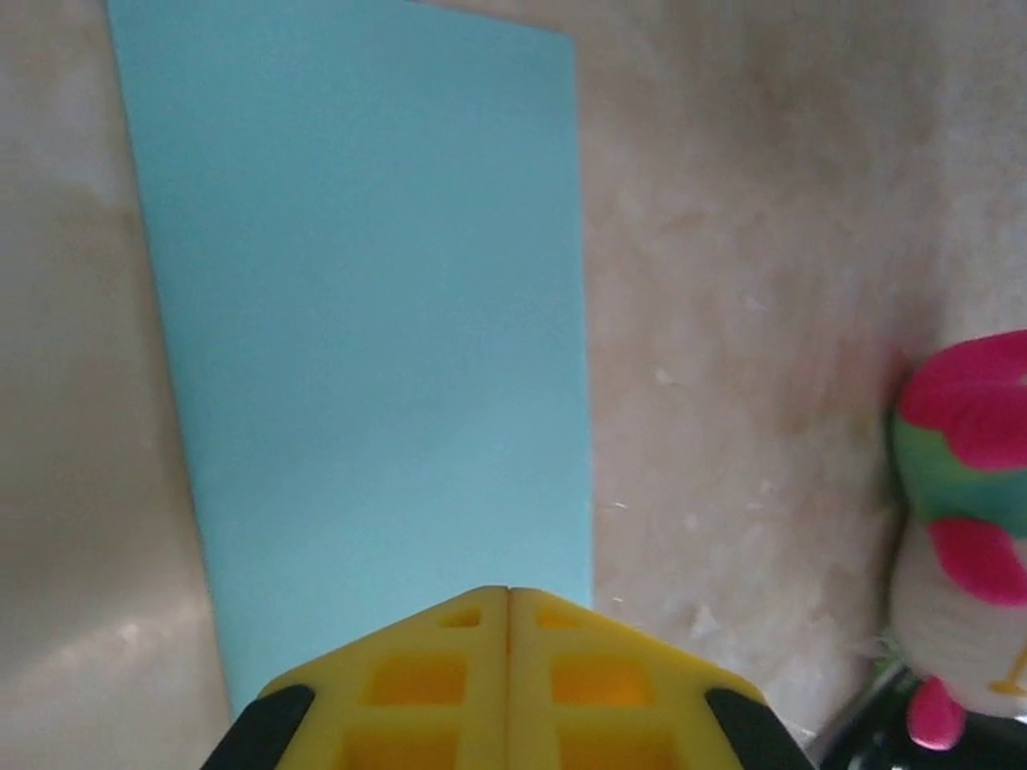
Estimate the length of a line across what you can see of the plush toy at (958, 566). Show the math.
Actual span: about 19.5 cm
Edges: (958, 345), (958, 738)
Span in the image = 738 - 345 = 393 px
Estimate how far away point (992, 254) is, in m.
0.39
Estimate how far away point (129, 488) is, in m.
0.10
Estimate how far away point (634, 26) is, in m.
0.17
